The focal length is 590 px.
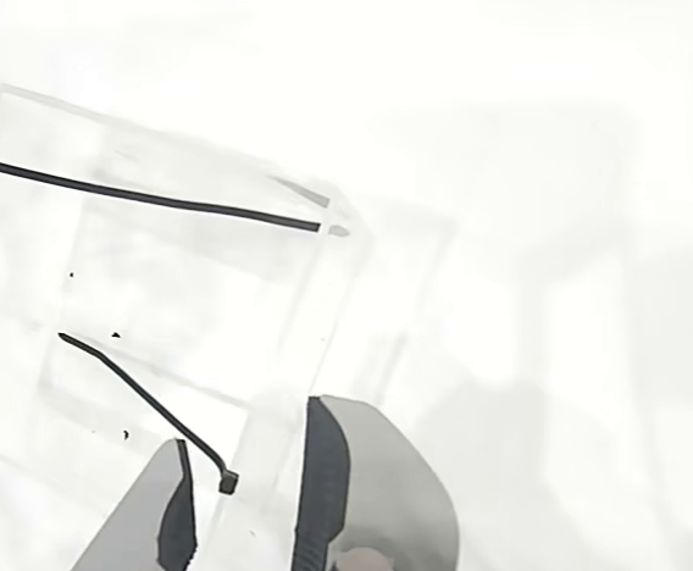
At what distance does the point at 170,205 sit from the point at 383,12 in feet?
0.258

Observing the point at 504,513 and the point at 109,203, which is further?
the point at 109,203

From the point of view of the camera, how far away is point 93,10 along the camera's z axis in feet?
0.626

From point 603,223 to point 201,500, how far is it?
0.136 metres

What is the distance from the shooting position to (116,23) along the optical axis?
0.619 ft

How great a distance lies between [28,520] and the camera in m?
0.187

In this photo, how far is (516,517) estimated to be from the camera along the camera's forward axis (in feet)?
0.512

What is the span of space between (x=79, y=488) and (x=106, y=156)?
0.110 m

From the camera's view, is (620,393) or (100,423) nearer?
(620,393)

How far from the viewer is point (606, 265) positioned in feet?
0.511

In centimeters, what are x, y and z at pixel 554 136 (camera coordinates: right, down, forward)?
(5.0, -3.6, 16.1)

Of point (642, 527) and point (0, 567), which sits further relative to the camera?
point (0, 567)

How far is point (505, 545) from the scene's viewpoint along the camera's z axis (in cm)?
15.6

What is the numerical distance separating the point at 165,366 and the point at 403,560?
116mm

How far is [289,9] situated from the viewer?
17.7 cm

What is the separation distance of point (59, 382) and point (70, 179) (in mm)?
66

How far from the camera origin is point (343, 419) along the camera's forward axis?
10.9cm

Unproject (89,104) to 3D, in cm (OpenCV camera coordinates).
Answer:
(-8.2, -5.7, 18.9)

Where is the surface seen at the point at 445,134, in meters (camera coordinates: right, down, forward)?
(0.025, -0.038, 0.166)

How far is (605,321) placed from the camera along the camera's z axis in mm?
155
